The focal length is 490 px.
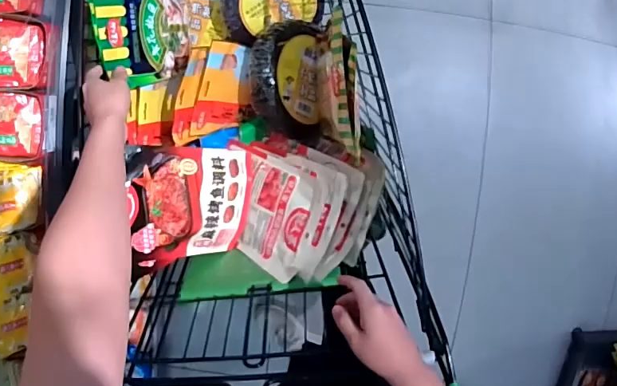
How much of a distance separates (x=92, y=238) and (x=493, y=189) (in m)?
1.425

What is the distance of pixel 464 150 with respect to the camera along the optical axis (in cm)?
154.3

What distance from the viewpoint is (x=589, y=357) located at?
1.577m

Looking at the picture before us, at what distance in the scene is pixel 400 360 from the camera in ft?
1.776

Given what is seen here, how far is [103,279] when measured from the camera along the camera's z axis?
39.3 centimetres

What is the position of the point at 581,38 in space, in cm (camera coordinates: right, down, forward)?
(102.1, -55.5, 153.9)

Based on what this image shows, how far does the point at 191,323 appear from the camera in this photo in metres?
1.440

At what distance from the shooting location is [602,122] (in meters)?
1.618

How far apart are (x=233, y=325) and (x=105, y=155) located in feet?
3.424

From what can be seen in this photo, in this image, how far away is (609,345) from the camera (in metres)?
1.501

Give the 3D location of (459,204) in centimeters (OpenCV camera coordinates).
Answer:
(50.4, 3.9, 158.5)

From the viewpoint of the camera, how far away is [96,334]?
1.101 ft

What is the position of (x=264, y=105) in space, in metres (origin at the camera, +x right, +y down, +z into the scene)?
(-0.076, -0.152, 0.848)

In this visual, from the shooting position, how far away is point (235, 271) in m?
0.813
